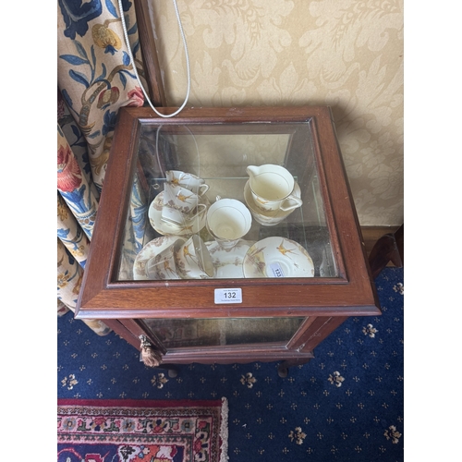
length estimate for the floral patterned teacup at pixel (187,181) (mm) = 96
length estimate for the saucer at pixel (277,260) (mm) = 125
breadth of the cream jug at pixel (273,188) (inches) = 3.9
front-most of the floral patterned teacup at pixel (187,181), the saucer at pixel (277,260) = saucer
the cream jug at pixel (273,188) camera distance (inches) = 35.6
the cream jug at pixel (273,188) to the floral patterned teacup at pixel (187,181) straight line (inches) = 7.1
